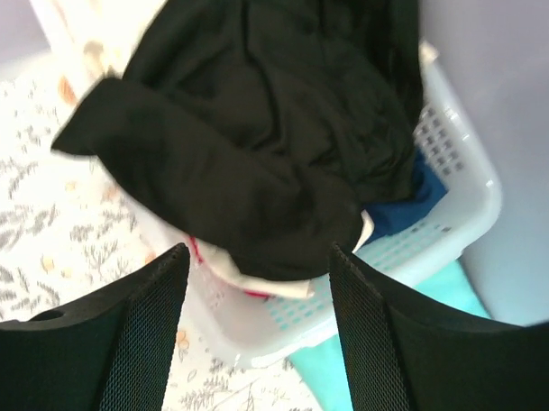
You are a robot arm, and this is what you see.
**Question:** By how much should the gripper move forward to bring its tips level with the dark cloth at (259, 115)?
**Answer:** About 135 millimetres, forward only.

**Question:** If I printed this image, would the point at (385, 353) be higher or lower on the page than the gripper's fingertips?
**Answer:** The point at (385, 353) is lower in the image.

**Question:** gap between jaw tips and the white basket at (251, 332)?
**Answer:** 137 millimetres, roughly.

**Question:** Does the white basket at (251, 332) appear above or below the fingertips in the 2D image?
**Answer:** In the 2D image, the white basket at (251, 332) is below the fingertips.

